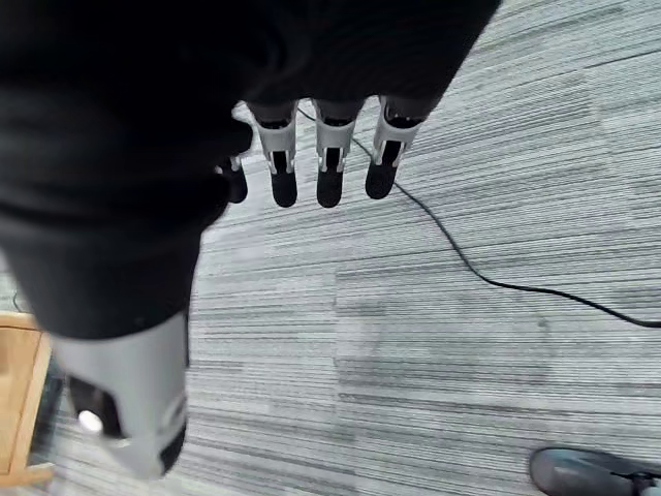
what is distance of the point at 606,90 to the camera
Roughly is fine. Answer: 486 mm
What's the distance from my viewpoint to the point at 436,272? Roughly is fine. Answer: 515 mm
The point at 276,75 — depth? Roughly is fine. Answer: 65 mm
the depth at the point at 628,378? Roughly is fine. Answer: 391 mm
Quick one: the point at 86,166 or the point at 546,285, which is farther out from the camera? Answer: The point at 546,285
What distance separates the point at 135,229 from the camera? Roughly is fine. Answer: 56 mm
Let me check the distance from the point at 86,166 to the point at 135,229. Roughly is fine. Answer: 12 mm
